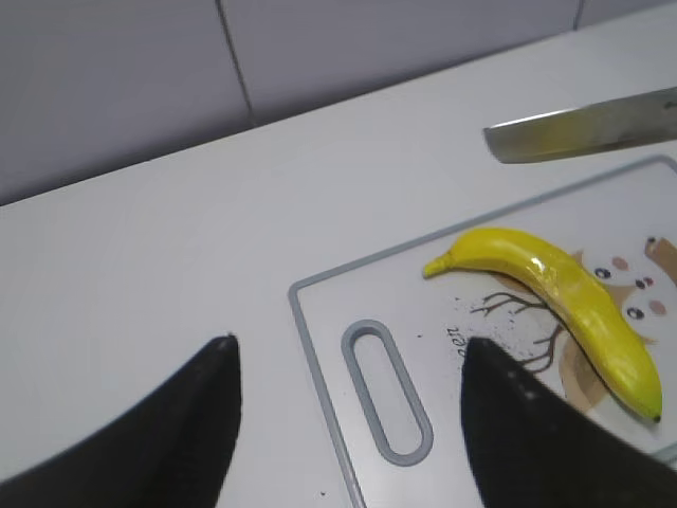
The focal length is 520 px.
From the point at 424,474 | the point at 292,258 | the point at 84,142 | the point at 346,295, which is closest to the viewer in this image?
the point at 424,474

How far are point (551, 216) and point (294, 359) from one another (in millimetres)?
255

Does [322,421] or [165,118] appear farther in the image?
[165,118]

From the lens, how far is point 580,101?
550 mm

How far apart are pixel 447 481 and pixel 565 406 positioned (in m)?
0.288

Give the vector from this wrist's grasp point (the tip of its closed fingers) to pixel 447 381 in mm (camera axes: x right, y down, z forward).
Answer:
(76, 72, 261)

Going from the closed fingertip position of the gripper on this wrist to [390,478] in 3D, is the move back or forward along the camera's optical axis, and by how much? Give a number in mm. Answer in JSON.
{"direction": "forward", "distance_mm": 229}

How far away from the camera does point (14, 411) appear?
0.420 metres

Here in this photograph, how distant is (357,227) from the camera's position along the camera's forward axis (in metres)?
0.487

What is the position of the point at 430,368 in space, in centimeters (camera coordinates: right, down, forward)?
(6.6, 9.8, 38.9)

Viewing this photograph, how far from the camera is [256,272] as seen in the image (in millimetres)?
470

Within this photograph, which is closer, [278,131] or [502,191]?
[502,191]

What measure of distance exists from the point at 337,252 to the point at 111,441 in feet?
1.304

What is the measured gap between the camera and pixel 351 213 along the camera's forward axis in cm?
49.7

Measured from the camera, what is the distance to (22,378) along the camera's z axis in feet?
1.434

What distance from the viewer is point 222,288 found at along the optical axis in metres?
0.464

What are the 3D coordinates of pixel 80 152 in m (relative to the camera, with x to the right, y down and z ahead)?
(-0.283, -0.093, 0.568)

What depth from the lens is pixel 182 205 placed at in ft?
1.746

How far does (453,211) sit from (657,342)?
0.625 ft

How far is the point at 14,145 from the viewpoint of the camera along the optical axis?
537mm

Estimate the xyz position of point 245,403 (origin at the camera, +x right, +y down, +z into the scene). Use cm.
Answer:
(-7.3, 12.6, 39.8)

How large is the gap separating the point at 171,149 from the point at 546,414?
1.900 feet

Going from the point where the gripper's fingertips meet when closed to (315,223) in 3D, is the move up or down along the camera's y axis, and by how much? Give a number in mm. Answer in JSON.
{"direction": "up", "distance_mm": 46}

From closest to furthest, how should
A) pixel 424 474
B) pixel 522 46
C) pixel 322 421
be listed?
pixel 424 474 < pixel 322 421 < pixel 522 46

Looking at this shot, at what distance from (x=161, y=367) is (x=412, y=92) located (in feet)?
1.289

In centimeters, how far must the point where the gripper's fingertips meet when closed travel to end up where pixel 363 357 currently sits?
29.3

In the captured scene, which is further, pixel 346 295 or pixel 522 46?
pixel 522 46
